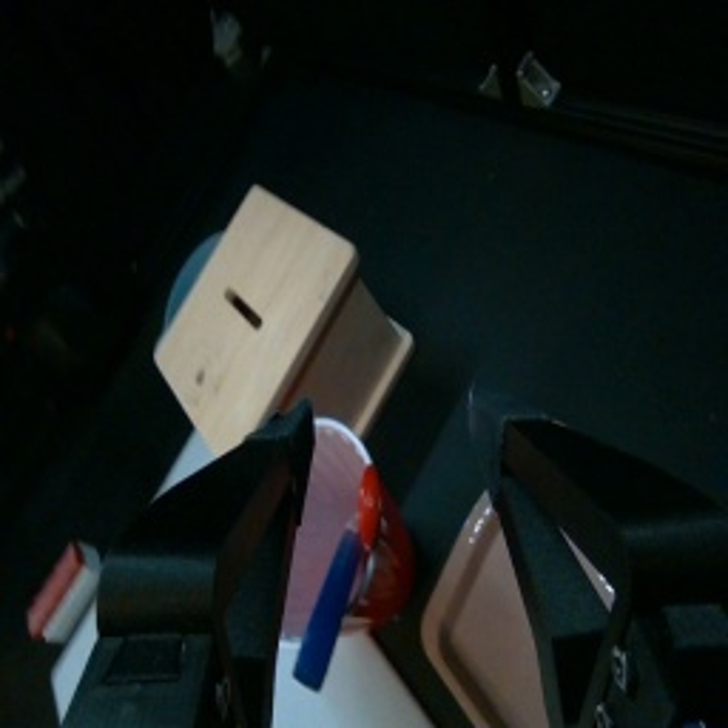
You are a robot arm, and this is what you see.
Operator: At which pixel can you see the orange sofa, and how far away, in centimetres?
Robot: This image doesn't seem to have an orange sofa in it.
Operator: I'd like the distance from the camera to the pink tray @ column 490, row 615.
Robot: It's 29.2 cm away.
